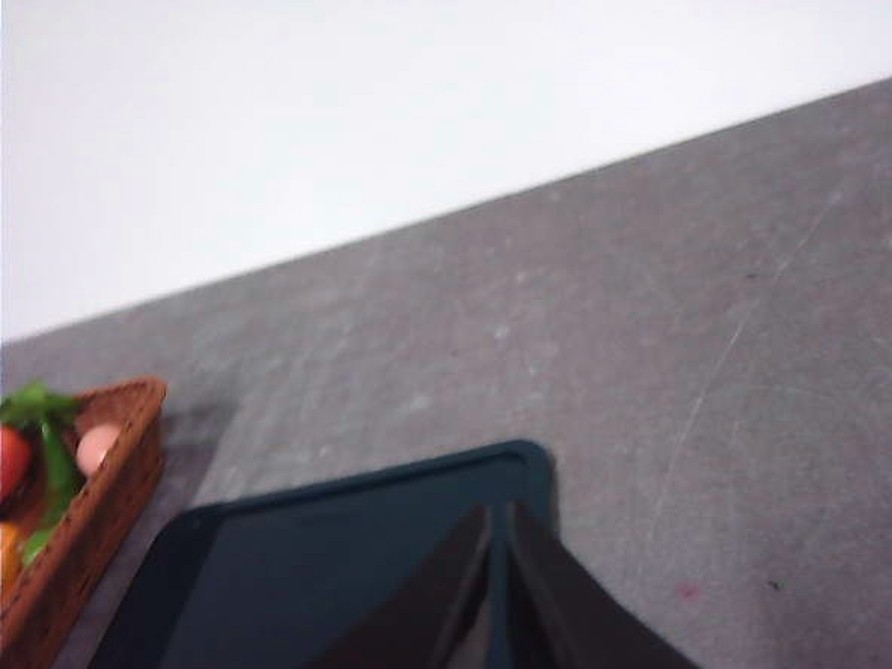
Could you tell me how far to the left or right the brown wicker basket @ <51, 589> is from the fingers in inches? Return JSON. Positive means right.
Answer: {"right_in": -9.8}
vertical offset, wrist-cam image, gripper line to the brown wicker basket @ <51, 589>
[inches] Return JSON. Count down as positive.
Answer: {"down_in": 7.4}
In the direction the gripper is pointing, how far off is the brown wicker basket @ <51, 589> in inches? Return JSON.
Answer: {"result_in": 8.1}
